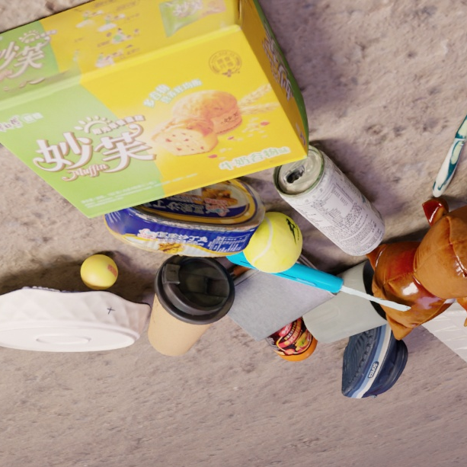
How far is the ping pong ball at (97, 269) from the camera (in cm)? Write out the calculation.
Edges: (79, 272), (118, 272)
Actual size across the view: about 4.4 cm
Apparent size = 118 - 79 = 39 px
Focal length: about 700 px
Depth = focal length * actual size / apparent size = 700 * 4.4 / 39 = 79.0 cm
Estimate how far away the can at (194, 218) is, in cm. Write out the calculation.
Edges: (115, 236), (259, 197)
Actual size across the view: about 14.3 cm
Apparent size = sqrt((259 - 115)^2 + (236 - 197)^2) = 149 px
Depth = focal length * actual size / apparent size = 700 * 14.3 / 149 = 67.2 cm
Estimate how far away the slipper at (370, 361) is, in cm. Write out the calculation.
Edges: (374, 328), (374, 396)
Actual size across the view: about 10.5 cm
Apparent size = 396 - 328 = 68 px
Depth = focal length * actual size / apparent size = 700 * 10.5 / 68 = 108.1 cm
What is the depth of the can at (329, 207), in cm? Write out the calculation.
Edges: (286, 163), (373, 250)
Actual size across the view: about 12.5 cm
Apparent size = sqrt((373 - 286)^2 + (250 - 163)^2) = 123 px
Depth = focal length * actual size / apparent size = 700 * 12.5 / 123 = 71.1 cm
